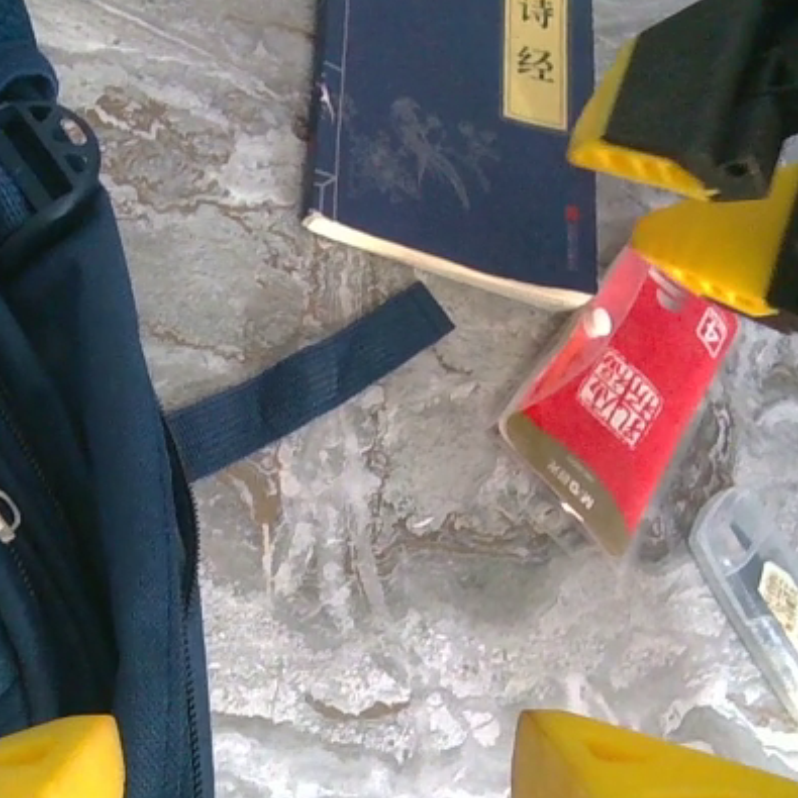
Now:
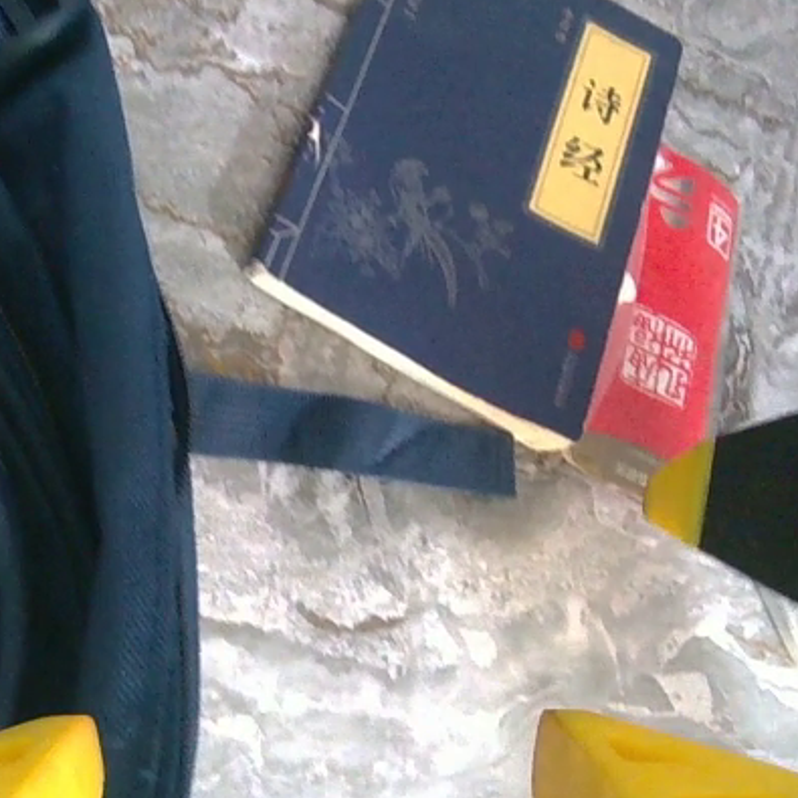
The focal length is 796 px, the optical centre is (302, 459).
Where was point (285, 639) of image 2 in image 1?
[295, 729]
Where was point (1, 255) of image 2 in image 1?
[25, 402]
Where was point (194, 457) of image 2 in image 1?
[204, 564]
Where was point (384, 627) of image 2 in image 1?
[389, 712]
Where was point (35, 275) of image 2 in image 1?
[56, 419]
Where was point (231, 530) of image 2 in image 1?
[240, 627]
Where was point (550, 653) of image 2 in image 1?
hidden
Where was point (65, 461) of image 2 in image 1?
[86, 584]
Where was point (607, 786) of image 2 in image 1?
on the gripper
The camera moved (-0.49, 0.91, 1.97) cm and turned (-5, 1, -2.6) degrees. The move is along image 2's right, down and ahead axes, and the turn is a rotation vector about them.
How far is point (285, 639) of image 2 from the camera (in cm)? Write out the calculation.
In image 1: (295, 729)
Lens distortion: small
With the camera's turn undone = (295, 729) rotated by (5, -1, 2.6) degrees = (271, 653)
Parallax in x = 271 - 285 = -14 px
Pixels from centre = 271 - 302 = -31 px
Depth = (focal length * move right - pixels from centre * move ahead) / parallax = (796 * (-0.49) - (-31) * 1.97) / (-14) = (-390.04 - (-61.07)) / (-14) = -328.97 / (-14) = 23.5 cm
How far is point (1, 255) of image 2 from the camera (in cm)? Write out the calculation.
In image 1: (25, 402)
Lens distortion: small
With the camera's turn undone = (25, 402) rotated by (5, -1, 2.6) degrees = (11, 318)
Parallax in y = 318 - 255 = 63 px
Pixels from centre = 318 - 459 = -141 px
Depth = (focal length * move down - pixels from centre * move ahead) / parallax = (796 * 0.91 - (-141) * 1.97) / 63 = (724.36 - (-277.77)) / 63 = 1002.13 / 63 = 15.9 cm
